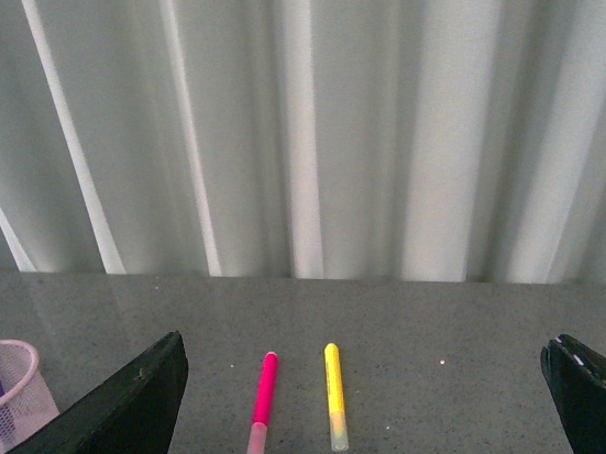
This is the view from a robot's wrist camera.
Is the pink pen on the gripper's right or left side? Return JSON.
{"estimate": "left"}
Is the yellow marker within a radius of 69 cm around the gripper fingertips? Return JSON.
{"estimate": true}
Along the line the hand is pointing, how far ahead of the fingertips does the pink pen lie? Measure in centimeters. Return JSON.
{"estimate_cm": 22.7}
